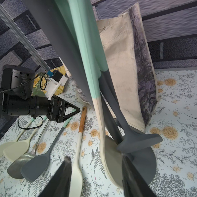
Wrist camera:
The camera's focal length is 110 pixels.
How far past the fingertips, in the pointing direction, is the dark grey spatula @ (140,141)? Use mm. About 78 millimetres
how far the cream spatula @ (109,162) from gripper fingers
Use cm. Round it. About 11 centimetres
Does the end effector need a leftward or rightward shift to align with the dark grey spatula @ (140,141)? Right
